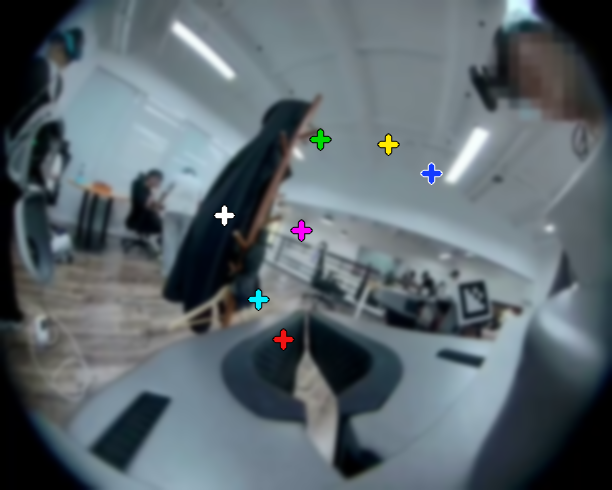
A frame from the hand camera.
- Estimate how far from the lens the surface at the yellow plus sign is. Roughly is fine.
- 2.6 m
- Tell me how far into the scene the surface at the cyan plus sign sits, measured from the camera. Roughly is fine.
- 2.1 m
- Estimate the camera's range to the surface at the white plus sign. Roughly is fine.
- 0.5 m
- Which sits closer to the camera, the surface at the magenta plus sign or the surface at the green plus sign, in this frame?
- the surface at the green plus sign
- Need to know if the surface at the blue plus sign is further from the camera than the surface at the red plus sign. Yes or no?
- yes
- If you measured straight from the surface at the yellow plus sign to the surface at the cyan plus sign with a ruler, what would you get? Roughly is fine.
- 4.0 m
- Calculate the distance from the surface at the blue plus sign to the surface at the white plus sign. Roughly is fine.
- 4.1 m
